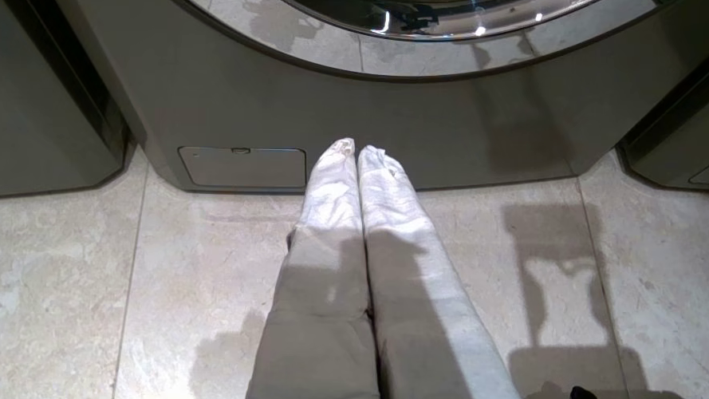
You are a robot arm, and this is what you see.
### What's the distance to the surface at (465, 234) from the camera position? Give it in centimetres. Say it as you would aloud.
Seventy-six centimetres

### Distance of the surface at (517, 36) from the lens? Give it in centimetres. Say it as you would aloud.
Forty-six centimetres

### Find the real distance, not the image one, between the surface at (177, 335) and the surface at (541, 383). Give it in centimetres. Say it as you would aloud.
Forty-seven centimetres

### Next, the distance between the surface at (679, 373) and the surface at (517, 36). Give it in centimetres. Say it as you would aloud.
Fifty-two centimetres

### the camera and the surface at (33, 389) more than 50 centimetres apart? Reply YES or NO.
YES

